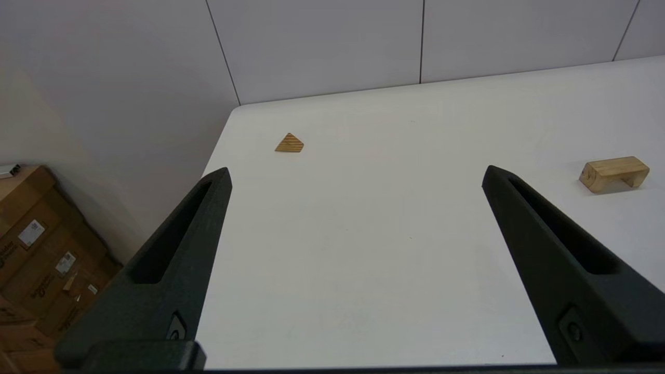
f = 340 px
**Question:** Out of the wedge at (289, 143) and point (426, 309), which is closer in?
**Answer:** point (426, 309)

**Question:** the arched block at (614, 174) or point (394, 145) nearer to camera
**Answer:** the arched block at (614, 174)

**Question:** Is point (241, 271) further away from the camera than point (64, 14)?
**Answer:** no

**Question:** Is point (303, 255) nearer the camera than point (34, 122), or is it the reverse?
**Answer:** point (303, 255)

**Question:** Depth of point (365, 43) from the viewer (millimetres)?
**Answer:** approximately 674 mm

